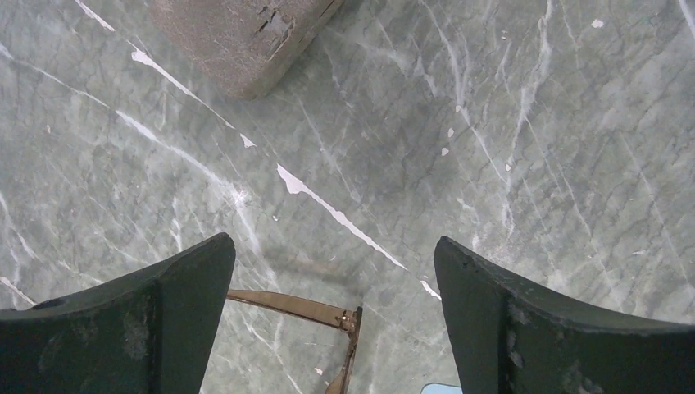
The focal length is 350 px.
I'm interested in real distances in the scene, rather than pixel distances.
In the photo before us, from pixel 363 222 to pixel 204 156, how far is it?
4.29 inches

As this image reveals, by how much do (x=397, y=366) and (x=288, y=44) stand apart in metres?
0.209

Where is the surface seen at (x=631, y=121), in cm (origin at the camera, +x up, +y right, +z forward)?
(3.9, 14.5, 17.9)

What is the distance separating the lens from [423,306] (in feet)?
0.734

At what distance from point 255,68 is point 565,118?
0.160 metres

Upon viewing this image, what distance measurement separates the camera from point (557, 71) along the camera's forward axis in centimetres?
17.9

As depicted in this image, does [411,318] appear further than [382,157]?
Yes

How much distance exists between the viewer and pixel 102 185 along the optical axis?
0.797ft

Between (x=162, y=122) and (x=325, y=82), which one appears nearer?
(x=325, y=82)

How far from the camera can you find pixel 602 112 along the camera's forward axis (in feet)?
0.590

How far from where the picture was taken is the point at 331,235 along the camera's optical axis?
22.3 cm

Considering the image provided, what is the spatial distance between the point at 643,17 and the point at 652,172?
0.251 ft

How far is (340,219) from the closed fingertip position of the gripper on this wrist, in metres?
0.070

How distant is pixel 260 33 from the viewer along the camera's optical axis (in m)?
0.166

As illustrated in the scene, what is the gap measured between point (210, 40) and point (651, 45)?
0.702 feet

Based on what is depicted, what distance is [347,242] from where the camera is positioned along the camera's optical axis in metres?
0.222

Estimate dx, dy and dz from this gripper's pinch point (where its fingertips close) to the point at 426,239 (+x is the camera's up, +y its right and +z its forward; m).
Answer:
(-0.007, 0.054, 0.063)

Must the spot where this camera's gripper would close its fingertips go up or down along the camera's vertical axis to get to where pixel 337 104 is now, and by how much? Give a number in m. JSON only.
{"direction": "up", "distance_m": 0.071}

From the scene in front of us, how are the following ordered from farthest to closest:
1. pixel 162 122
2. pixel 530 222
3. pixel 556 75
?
1. pixel 162 122
2. pixel 530 222
3. pixel 556 75

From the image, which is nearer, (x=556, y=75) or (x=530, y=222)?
(x=556, y=75)

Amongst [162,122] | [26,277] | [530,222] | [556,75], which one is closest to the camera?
[556,75]

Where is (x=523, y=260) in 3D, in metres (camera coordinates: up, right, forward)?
(-0.036, 0.103, 0.206)

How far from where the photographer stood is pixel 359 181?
21.1 centimetres

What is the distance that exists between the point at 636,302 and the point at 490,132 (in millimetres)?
130

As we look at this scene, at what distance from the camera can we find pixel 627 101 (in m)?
0.177

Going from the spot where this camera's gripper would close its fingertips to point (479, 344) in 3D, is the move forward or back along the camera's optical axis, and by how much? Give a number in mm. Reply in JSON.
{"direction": "back", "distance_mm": 51}

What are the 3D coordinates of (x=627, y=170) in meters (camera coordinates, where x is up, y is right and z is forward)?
(0.015, 0.148, 0.184)
